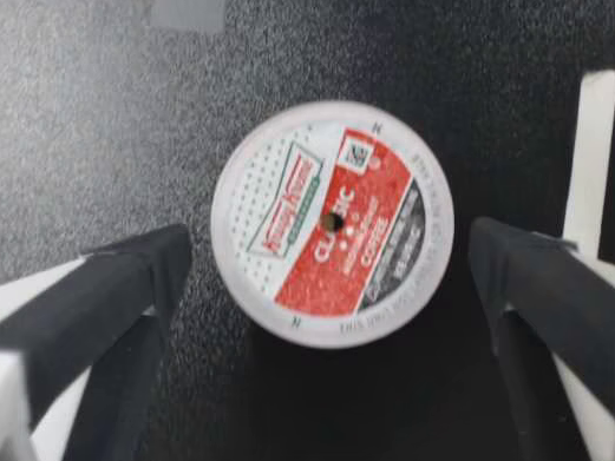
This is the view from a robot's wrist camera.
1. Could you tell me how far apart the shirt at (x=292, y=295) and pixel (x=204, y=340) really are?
I can't find the shirt in this picture.
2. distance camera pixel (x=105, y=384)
approximately 10.0 cm
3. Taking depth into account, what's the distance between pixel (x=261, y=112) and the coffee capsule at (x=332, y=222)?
approximately 4.4 cm
